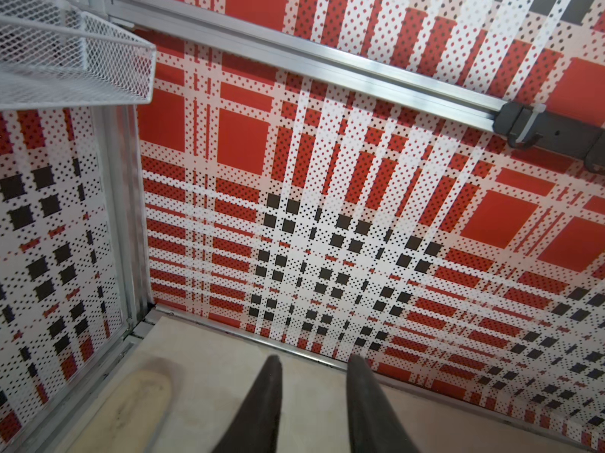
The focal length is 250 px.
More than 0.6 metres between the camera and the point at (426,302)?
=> no
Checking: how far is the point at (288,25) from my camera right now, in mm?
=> around 277 millimetres
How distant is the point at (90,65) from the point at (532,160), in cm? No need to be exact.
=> around 50 centimetres
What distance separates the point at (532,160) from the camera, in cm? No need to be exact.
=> around 30 centimetres
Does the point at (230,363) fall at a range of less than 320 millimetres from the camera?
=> no
